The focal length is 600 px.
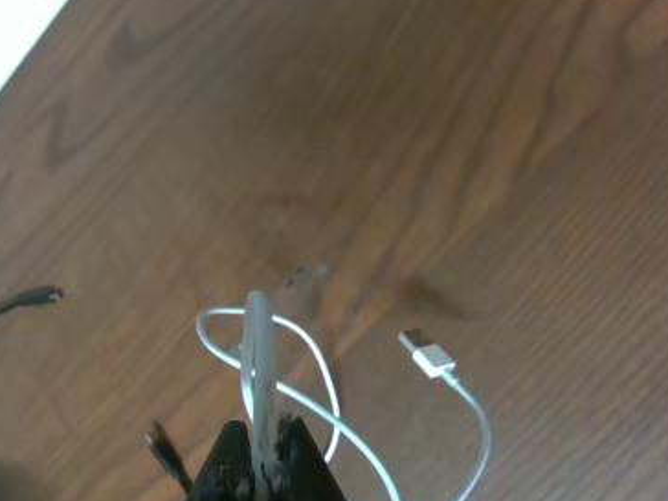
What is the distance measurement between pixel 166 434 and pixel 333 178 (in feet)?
0.63

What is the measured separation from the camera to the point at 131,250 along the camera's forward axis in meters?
0.39

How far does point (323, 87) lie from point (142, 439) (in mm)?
252

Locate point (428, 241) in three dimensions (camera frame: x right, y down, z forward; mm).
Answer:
(50, -5, 336)

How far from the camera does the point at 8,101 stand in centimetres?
45.2

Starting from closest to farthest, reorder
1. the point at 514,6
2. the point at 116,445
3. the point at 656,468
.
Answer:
1. the point at 656,468
2. the point at 514,6
3. the point at 116,445

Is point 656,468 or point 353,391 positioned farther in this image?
point 353,391

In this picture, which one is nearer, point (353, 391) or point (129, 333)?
point (353, 391)

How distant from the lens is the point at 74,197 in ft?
1.37

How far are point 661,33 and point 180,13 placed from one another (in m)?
0.29

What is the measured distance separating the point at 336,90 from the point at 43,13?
258mm

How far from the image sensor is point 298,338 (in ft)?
1.15

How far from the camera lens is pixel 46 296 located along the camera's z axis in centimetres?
41.1

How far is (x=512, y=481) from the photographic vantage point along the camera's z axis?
307 millimetres

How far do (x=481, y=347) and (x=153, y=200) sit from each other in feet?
0.75

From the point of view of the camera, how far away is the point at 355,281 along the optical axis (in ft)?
1.13

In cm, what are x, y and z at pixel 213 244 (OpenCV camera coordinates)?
(-7.7, -0.4, 37.5)

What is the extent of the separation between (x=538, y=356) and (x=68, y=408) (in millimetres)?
301

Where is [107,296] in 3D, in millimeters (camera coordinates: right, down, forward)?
(-157, 32, 394)

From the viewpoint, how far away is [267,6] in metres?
0.39

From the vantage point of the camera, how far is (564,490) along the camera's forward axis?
300mm

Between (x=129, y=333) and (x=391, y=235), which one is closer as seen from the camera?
(x=391, y=235)

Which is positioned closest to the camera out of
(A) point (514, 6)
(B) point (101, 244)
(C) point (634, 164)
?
(C) point (634, 164)
